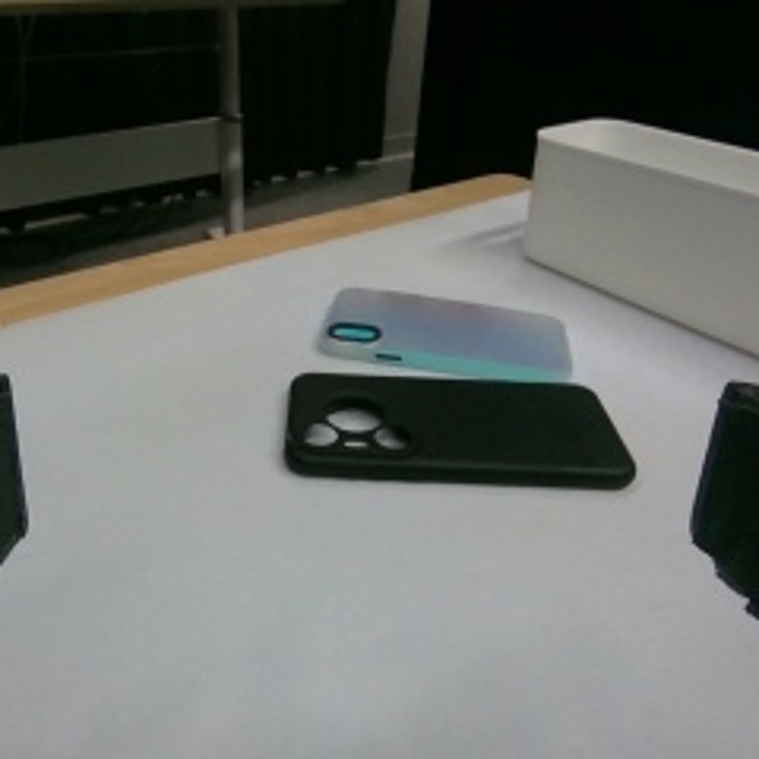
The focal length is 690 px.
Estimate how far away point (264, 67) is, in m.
2.378
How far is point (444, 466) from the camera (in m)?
0.315
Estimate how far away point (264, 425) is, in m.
0.353
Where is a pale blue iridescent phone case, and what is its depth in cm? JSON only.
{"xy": [450, 333], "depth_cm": 41.8}
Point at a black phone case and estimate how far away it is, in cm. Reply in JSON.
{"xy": [453, 428], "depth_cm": 33.7}
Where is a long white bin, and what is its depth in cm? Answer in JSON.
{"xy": [757, 251], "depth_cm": 39.4}
